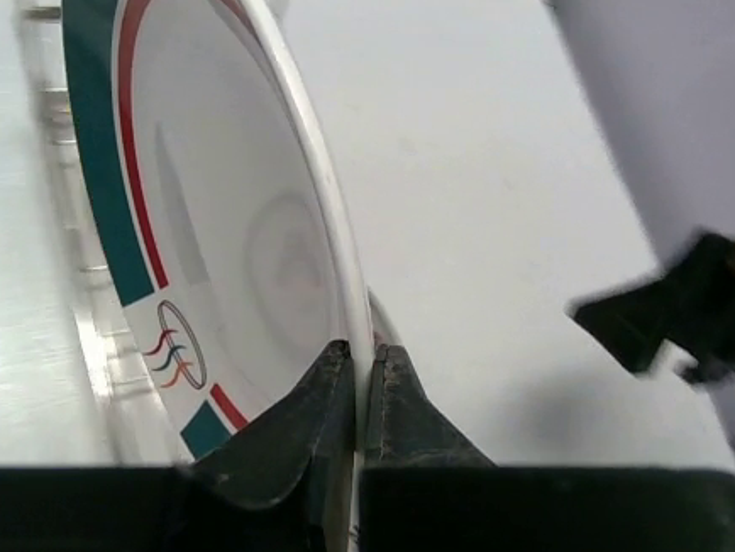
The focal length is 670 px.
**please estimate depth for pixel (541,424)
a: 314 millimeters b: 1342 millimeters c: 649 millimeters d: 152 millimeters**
c: 649 millimeters

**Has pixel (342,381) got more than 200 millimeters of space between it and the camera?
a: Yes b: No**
b: No

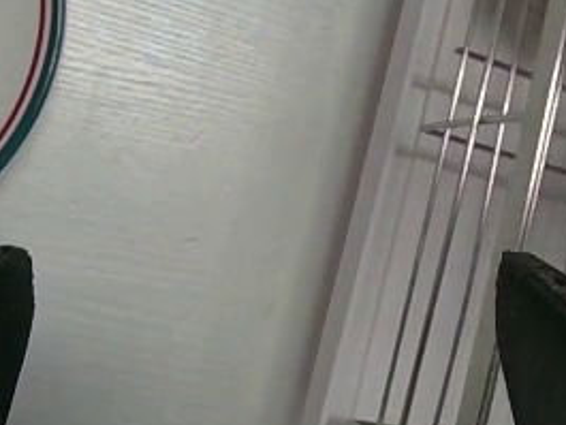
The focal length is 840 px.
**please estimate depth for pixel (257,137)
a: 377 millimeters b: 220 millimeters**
a: 377 millimeters

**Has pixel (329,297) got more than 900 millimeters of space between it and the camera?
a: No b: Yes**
a: No

